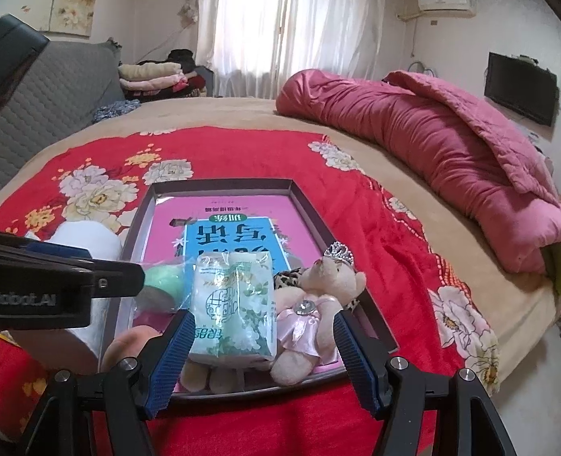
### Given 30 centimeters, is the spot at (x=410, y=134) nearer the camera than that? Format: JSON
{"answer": false}

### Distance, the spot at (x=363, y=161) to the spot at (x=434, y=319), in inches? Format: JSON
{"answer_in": 21.2}

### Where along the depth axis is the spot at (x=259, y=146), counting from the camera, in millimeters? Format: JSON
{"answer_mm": 610}

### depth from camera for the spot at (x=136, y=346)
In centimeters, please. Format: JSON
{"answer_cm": 13.0}

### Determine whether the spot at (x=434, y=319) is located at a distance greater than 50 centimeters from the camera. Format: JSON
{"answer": false}

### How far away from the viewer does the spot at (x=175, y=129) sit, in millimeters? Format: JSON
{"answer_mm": 673}

